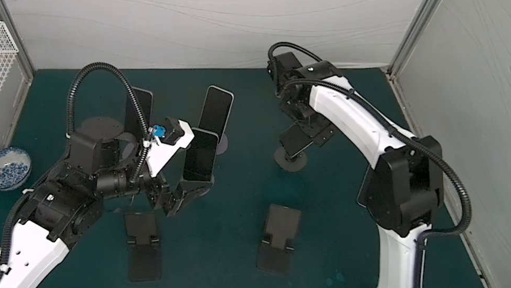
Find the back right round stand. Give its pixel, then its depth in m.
(295, 163), 1.031 m
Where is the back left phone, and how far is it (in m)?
(137, 110), 0.552 m
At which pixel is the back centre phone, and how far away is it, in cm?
(218, 103), 97.2 cm
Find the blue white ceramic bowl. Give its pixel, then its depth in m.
(14, 165), 0.998 m
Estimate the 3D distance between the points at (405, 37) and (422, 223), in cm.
76.8
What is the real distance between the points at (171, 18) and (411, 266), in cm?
82.7
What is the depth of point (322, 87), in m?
0.662
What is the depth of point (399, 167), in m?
0.527
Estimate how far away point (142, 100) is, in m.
0.941
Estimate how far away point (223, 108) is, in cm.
96.4
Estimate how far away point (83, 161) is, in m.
0.516
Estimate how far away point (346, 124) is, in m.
0.617
